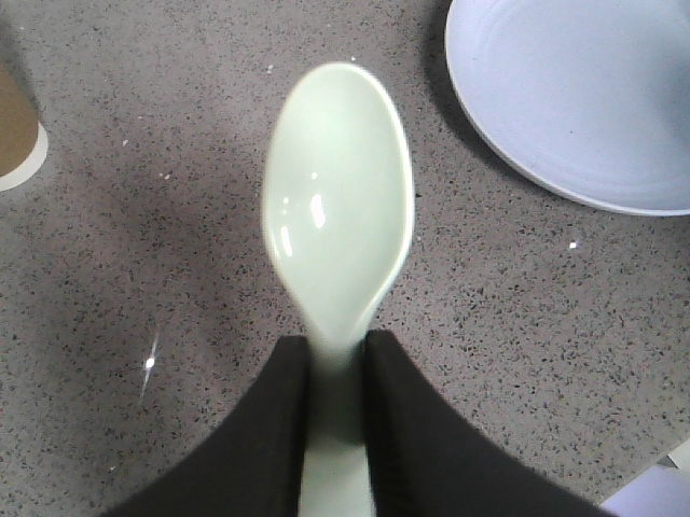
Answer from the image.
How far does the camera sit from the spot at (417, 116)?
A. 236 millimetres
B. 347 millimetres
B
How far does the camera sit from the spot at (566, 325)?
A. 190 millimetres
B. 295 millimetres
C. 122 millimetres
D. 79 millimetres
B
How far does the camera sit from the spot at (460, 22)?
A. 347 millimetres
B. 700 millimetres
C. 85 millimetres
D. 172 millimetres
A
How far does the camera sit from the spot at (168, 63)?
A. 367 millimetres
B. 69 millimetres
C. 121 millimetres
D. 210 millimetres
A
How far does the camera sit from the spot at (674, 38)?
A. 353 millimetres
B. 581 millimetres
A
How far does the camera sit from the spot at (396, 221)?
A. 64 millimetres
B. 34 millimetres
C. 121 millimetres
C
